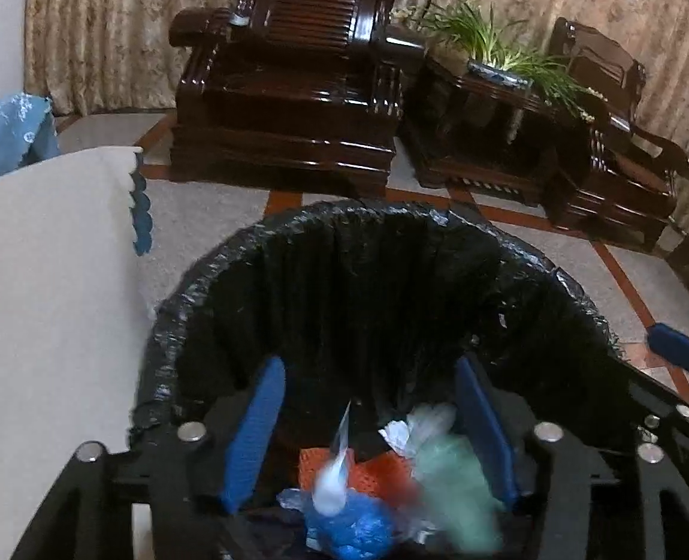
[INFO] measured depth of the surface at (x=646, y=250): 1.56 m.
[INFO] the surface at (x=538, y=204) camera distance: 1.56 m.
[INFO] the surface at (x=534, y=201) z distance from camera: 1.54 m.
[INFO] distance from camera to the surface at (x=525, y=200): 1.54 m.
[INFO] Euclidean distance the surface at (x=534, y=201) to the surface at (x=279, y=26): 1.43 m.
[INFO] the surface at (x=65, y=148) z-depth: 1.35 m.
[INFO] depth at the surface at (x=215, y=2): 1.40 m.
